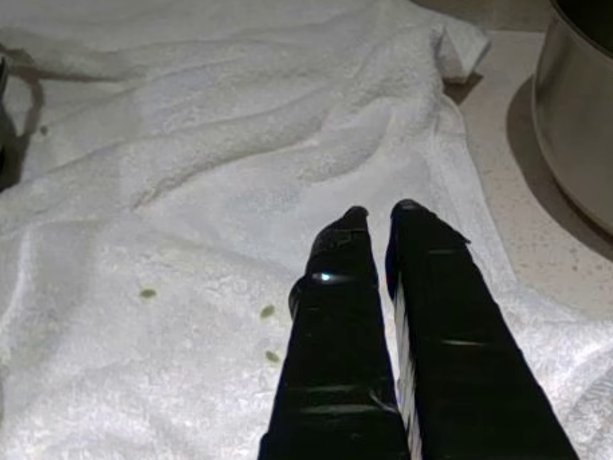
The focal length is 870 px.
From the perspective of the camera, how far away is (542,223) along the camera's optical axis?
48.2cm

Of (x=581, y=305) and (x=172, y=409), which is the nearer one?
(x=172, y=409)

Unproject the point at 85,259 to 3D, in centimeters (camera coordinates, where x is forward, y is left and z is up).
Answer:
(44.3, 11.4, -1.6)

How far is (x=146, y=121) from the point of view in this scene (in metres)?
0.525

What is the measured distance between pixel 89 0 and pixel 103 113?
0.151 metres

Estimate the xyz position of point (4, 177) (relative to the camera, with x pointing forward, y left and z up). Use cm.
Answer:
(48.7, 17.0, 2.8)

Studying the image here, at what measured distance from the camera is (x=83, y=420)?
369mm

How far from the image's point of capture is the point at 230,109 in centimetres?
53.4

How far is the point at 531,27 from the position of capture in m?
0.633

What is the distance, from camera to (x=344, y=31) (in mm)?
589

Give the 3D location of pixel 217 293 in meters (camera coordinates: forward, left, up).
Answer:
(0.429, 0.045, -0.032)

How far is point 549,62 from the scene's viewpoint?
0.471 m

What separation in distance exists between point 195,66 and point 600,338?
32.2 cm

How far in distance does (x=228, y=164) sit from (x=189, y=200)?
38 mm

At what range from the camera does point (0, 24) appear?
2.037ft

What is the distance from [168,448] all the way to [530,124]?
32.0cm

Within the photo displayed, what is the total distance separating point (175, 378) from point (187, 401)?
0.014m

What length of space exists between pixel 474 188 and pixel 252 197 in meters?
0.128

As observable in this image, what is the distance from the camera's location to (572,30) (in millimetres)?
427
